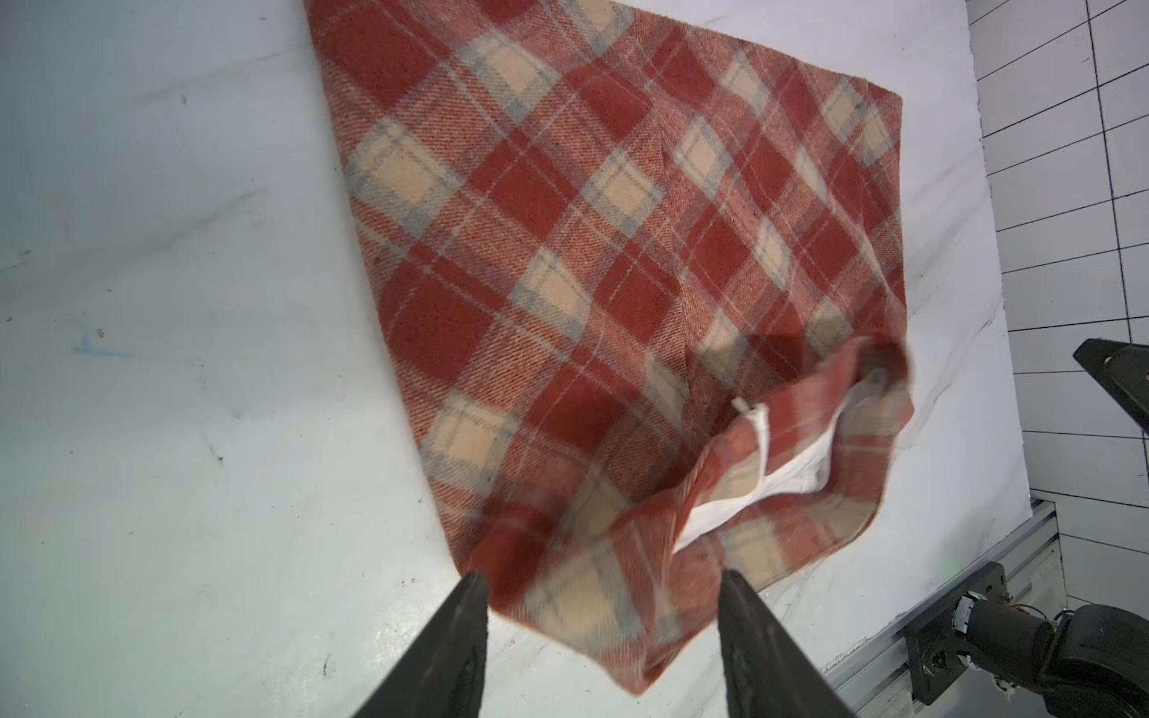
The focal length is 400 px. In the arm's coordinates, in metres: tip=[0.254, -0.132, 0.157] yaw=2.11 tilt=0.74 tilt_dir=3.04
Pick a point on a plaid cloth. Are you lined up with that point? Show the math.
Plaid cloth: at (624, 188)
Going straight down, the gripper lands at: (465, 486)
Error right in the image ≈ 0.094 m
Error up in the image ≈ 0.173 m
Image right, in the arm's axes = (cos(yaw), sin(yaw)) = (cos(2.11), sin(2.11)) = (-0.513, 0.858)
Image up, in the arm's axes = (-sin(yaw), cos(yaw)) = (-0.858, -0.513)
Move = error right × image right + error up × image up = 0.094 × (-0.513, 0.858) + 0.173 × (-0.858, -0.513) = (-0.197, -0.008) m
Target = tip + move = (0.254, -0.132) + (-0.197, -0.008) = (0.057, -0.140) m
Distance to move = √((-0.197)² + (-0.008)²) = 0.197 m
Lined up (within 0.02 m)? 0.197 ≥ 0.02, so no
